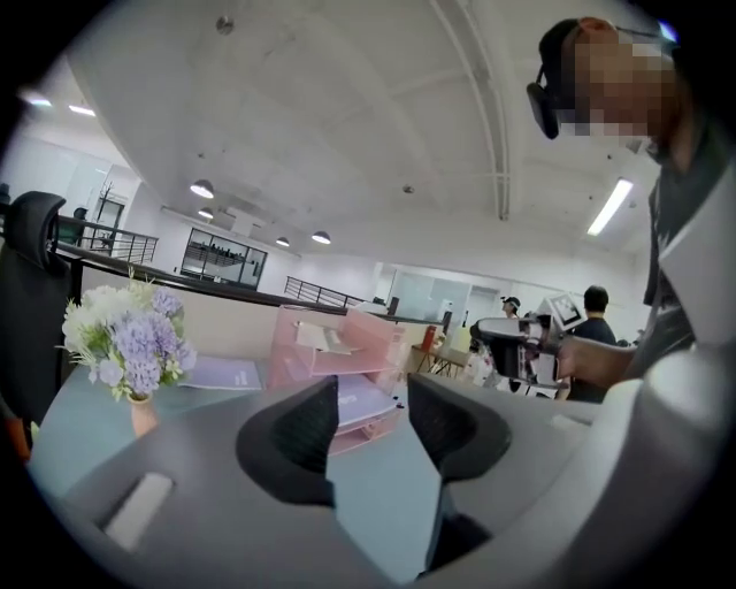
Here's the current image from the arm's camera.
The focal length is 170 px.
Question: Find the real distance, not the image one, between the organizer seen at x=334, y=344 and the surface at x=243, y=162. Measure in m. Reply in plain English.
Answer: My estimate is 5.07 meters.

Question: What's the camera depth reading for the organizer seen at x=334, y=344, in m? Reply in plain English.
Answer: Roughly 0.43 meters.

Question: Estimate how far from the lens the surface at x=431, y=184 is. Measure in m. Reply in plain English.
Answer: I'd say 3.13 meters.

Question: Can you tell me whether the surface at x=304, y=204 or the surface at x=243, y=162 is closer to the camera? Reply in plain English.
Answer: The surface at x=243, y=162 is closest.

Question: Find the distance between the surface at x=476, y=223 and the camera. Measure in m. Reply in plain English.
Answer: It's 3.36 meters away.

Question: Next: the surface at x=409, y=443 or the surface at x=515, y=282, which is closer to the camera? Reply in plain English.
Answer: The surface at x=409, y=443 is nearer the lens.

